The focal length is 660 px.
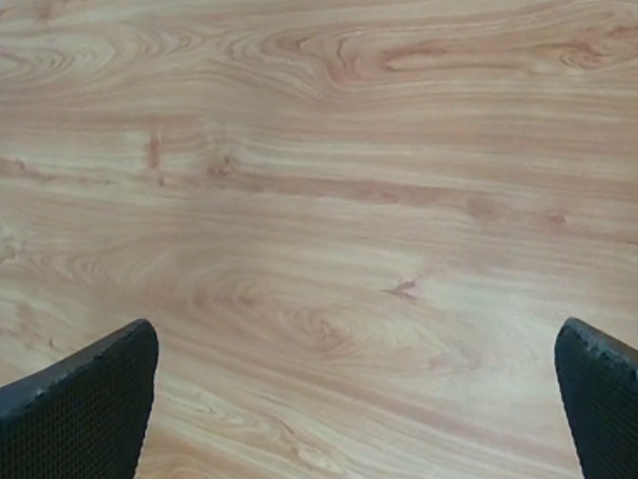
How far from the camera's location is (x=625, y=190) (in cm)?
36.0

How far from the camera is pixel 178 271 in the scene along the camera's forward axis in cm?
56.7

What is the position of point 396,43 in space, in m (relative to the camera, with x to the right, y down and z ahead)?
(0.055, -0.137, 0.461)

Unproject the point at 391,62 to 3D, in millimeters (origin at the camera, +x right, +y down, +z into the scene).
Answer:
(51, -124, 461)

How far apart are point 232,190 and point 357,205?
12.1cm

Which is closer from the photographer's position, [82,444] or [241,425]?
[82,444]

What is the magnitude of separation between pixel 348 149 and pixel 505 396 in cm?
20.2

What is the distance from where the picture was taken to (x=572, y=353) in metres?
0.137

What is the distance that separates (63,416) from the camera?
4.10 inches

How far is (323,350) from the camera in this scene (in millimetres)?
471

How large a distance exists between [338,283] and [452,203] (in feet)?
0.334

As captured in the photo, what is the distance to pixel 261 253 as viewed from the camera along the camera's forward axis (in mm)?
514

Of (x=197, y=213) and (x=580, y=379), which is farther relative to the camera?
(x=197, y=213)

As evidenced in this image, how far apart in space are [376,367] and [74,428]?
1.149 feet

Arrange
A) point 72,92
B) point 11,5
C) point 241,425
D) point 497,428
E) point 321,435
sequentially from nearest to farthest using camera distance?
point 497,428
point 321,435
point 241,425
point 72,92
point 11,5

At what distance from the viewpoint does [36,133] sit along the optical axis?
0.718 meters

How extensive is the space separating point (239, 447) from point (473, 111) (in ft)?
0.991

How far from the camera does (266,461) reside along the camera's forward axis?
1.609 feet

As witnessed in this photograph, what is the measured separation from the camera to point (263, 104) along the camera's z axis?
1.734ft

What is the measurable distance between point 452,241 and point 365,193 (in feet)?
0.248

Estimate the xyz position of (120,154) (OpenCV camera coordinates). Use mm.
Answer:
(-185, -80, 630)

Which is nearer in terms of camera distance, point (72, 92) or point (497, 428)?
point (497, 428)

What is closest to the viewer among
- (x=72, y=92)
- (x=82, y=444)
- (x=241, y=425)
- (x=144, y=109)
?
(x=82, y=444)
